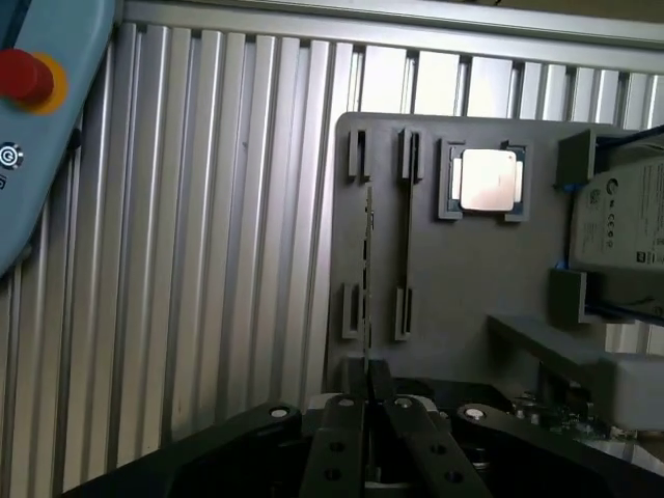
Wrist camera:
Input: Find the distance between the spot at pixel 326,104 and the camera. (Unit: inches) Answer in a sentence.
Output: The spot at pixel 326,104 lies at roughly 12 inches from the camera.
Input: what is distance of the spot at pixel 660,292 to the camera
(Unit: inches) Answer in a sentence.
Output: The z-distance from the camera to the spot at pixel 660,292 is 8 inches.
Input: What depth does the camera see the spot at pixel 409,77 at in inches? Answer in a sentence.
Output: Along the camera's viewing axis, the spot at pixel 409,77 is 12 inches out.
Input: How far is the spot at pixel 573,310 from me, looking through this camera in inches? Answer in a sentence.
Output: Looking through the camera, the spot at pixel 573,310 is about 11 inches away.
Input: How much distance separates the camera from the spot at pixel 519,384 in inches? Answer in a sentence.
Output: From the look of it, the spot at pixel 519,384 is 12 inches from the camera.
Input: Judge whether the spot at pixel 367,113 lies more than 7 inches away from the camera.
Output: yes
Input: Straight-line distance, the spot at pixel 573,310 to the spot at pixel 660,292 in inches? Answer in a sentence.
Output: The direct distance between the spot at pixel 573,310 and the spot at pixel 660,292 works out to 2 inches.
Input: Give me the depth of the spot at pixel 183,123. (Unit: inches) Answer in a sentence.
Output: The camera sees the spot at pixel 183,123 at a depth of 12 inches.
